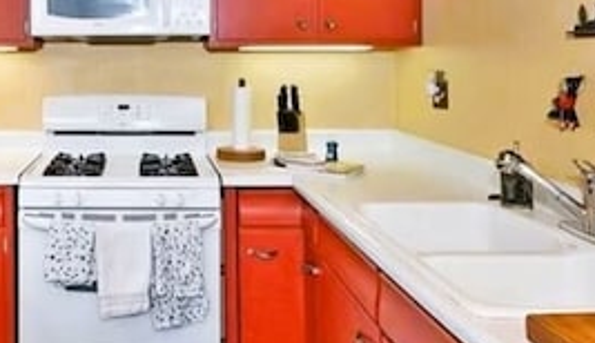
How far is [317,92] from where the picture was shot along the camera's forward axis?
3.88 meters

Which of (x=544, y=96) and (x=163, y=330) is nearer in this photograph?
(x=544, y=96)

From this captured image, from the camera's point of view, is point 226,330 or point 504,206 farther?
point 226,330

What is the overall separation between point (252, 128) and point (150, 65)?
0.56 metres

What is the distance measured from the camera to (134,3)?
3217mm

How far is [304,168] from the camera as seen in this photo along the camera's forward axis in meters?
3.35

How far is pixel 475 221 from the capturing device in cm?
258

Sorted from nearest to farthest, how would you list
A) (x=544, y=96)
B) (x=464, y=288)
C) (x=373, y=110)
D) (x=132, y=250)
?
(x=464, y=288) < (x=544, y=96) < (x=132, y=250) < (x=373, y=110)

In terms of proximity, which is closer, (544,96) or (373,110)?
(544,96)

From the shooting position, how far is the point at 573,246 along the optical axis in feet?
6.88

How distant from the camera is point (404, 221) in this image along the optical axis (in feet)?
8.58

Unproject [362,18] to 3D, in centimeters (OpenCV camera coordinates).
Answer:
(26, -64, 350)

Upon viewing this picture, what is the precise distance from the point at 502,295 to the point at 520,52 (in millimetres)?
917

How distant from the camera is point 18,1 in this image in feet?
10.7

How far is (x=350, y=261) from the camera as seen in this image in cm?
244

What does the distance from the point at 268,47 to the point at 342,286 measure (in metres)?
1.44

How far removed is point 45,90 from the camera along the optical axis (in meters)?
3.64

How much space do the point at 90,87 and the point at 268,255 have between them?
119 cm

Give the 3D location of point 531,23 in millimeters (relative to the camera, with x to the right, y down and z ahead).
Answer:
(676, -444, 2544)

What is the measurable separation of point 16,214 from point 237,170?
88 cm

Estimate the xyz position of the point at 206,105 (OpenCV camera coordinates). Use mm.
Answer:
(-423, -303, 3759)

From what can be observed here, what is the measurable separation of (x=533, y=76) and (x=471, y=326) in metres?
1.25

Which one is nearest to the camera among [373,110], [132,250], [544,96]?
[544,96]
